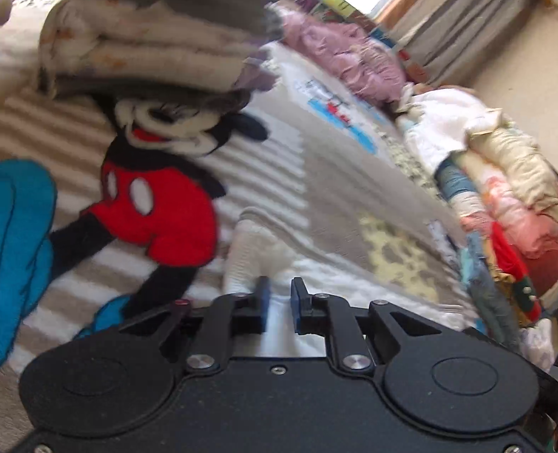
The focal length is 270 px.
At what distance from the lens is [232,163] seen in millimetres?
213

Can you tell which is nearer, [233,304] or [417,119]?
[233,304]

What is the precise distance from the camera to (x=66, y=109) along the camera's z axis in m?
0.141

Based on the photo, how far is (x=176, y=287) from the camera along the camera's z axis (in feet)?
0.407

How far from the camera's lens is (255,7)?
0.201 metres

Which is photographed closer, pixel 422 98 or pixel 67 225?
pixel 67 225

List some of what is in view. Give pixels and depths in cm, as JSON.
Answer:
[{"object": "white quilted garment", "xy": [256, 250], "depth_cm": 16.0}]

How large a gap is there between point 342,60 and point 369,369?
1.312m

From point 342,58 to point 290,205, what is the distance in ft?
3.834

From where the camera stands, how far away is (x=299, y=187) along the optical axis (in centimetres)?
25.1

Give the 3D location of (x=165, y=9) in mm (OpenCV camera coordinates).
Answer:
(-93, -177, 146)

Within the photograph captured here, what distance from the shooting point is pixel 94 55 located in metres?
0.137

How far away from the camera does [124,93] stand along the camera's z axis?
0.609ft

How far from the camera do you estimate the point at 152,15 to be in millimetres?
143

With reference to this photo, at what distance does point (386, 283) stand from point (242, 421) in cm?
22.4

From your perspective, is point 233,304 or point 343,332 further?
point 233,304

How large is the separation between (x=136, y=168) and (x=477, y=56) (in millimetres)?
2077

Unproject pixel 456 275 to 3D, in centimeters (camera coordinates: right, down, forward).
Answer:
(31.8, 9.0, 39.2)
